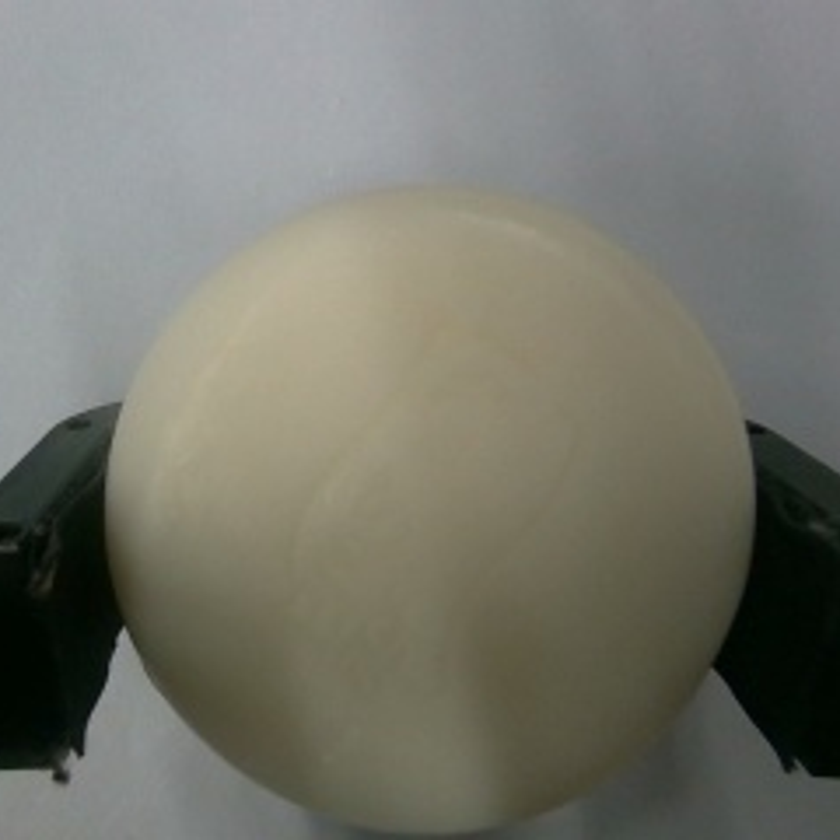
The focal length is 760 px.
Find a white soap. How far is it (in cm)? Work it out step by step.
Position in the image: (432, 474)
Edge pixels: (110, 511), (750, 511)
Size in the image = 750 − 110 = 640 px
True size ≈ 5.6 cm
Distance = focal length × true size / size in the image = 760 × 5.6 / 640 = 6.7 cm
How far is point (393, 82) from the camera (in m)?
0.107
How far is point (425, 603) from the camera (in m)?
0.062
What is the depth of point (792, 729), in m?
0.068
